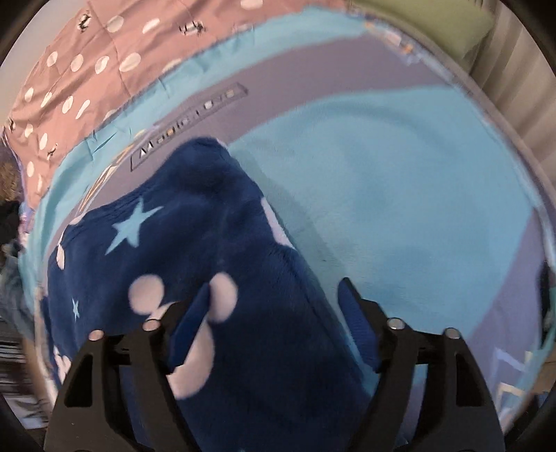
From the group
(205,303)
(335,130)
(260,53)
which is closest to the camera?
(205,303)

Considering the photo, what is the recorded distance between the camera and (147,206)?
153 millimetres

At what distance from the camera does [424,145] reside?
15.1 centimetres

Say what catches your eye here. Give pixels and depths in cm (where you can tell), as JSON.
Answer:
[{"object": "green pillow", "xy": [434, 31]}, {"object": "pink quilt", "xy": [87, 70]}, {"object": "label", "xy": [187, 121], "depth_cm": 19.8}, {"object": "small navy fleece garment", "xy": [195, 243], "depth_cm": 13.2}]

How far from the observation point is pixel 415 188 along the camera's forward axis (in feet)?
0.45

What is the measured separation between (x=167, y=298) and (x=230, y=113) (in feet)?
0.56

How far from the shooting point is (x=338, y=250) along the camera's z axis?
0.424 feet

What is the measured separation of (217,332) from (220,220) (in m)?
0.07

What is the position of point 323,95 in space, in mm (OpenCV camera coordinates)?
(45, -125, 173)

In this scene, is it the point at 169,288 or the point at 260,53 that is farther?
the point at 260,53

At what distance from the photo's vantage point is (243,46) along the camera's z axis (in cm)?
34.5

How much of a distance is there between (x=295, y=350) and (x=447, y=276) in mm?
116

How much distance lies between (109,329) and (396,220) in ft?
0.75

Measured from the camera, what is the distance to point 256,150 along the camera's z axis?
0.532 ft

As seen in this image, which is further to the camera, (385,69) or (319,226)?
(385,69)

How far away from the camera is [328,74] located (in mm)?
191

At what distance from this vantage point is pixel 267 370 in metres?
0.10

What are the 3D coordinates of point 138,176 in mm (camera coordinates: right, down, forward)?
(-148, -54, 192)
